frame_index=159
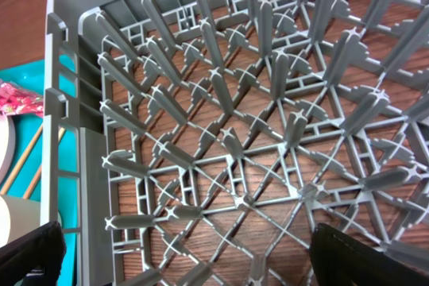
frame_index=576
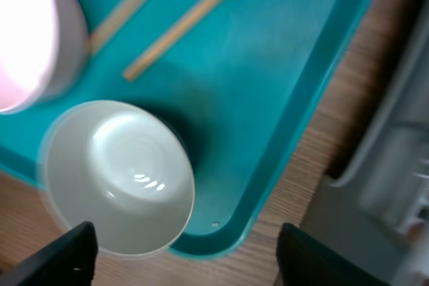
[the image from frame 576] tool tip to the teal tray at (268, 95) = 13.1 cm
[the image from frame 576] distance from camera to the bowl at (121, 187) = 22.3 cm
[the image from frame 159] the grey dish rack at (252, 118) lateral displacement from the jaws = right: 6.6 cm
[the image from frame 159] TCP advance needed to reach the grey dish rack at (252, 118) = 17.6 cm
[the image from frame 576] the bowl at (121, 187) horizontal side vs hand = left
